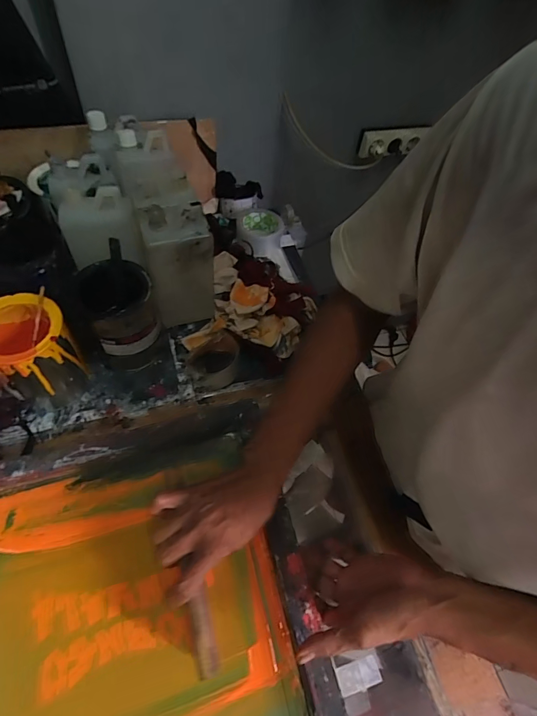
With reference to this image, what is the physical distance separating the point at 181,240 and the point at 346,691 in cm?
58.5

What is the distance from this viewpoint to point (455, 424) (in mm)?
317

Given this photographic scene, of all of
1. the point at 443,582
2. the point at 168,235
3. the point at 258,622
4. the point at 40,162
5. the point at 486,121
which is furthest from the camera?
the point at 40,162

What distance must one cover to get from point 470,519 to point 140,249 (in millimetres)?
524

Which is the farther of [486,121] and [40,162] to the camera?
[40,162]

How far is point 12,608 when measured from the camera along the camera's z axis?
0.432 metres

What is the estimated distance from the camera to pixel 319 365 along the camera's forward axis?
0.456 metres

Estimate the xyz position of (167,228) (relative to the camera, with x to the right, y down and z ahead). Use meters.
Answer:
(-0.139, -0.178, 0.532)

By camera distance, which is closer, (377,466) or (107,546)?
(107,546)

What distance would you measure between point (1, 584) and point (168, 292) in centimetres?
43.0

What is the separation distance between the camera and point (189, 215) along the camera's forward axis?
21.27 inches

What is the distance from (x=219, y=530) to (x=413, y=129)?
99.2cm

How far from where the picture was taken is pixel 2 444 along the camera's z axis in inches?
21.40

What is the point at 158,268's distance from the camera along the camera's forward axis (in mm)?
567

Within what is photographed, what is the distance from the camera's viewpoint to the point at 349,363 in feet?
1.460

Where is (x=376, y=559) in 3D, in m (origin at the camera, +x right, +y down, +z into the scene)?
(0.117, 0.218, 0.420)

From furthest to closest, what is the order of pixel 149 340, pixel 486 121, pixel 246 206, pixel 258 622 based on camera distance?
pixel 246 206
pixel 149 340
pixel 258 622
pixel 486 121

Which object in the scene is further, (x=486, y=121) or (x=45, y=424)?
(x=45, y=424)

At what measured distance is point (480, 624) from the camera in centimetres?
33.6

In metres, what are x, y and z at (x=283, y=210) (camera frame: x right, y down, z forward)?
(0.035, -0.338, 0.891)

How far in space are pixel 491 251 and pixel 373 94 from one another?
2.828 ft

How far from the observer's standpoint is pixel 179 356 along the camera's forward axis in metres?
0.647

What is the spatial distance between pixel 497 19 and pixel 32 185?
99.3 cm
